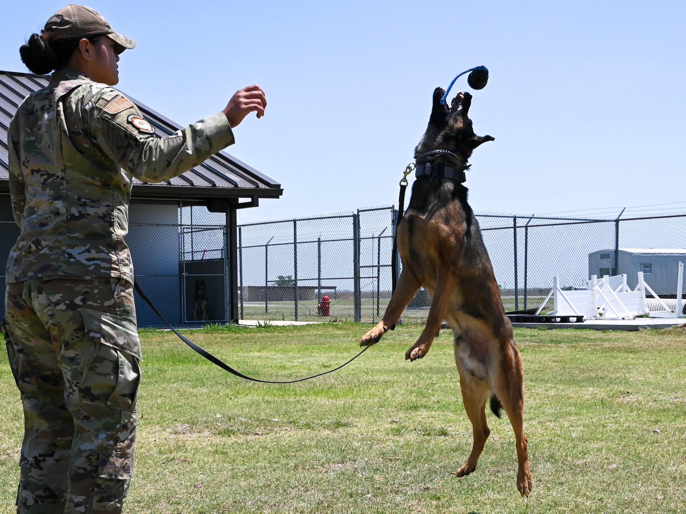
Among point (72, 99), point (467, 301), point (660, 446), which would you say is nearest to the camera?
point (72, 99)

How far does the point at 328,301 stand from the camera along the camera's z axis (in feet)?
67.3

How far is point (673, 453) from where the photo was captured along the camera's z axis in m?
4.84

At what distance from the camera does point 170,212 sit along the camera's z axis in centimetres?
1793

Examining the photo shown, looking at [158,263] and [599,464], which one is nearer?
[599,464]

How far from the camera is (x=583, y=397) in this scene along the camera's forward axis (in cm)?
709

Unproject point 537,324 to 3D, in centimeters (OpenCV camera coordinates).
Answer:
(428, 149, 1580)

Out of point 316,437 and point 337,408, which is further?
point 337,408

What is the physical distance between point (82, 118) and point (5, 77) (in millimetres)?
20112

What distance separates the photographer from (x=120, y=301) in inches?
103

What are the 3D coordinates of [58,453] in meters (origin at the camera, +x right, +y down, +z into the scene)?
(-1.11, 0.76, 2.76)

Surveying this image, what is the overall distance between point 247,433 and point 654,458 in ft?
9.71

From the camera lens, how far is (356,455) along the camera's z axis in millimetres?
4943

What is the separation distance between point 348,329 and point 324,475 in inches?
444

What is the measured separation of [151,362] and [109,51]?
7.73 m

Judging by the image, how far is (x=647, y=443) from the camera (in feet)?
16.9

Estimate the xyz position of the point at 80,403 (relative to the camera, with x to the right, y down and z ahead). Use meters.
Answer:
(-0.93, 0.52, 2.52)

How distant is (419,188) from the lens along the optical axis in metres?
3.94

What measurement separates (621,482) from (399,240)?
199 centimetres

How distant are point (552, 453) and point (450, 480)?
96 cm

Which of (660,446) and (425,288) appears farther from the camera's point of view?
(660,446)

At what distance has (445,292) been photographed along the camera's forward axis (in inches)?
147

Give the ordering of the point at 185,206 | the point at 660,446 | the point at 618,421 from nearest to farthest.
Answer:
1. the point at 660,446
2. the point at 618,421
3. the point at 185,206
